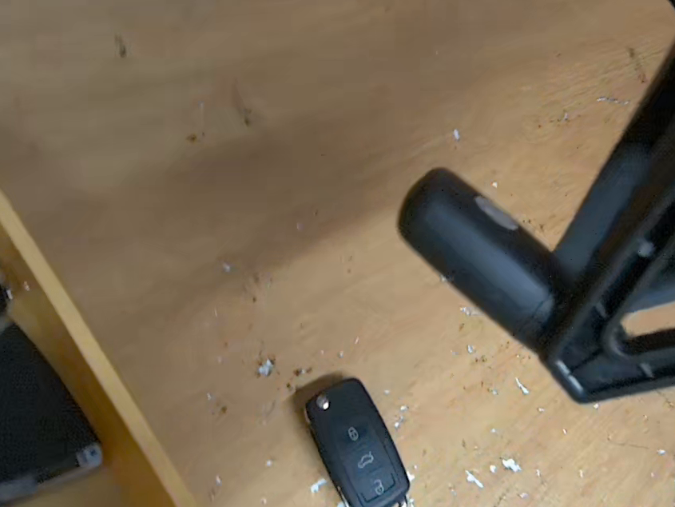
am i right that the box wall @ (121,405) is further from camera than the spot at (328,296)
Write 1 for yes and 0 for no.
0
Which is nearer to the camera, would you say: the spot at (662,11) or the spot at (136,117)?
the spot at (136,117)
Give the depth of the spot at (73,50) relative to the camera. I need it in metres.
0.356 metres
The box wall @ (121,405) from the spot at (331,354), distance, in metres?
0.117 metres
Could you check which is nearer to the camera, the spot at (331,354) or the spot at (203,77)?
the spot at (331,354)
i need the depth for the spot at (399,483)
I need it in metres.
0.262 metres
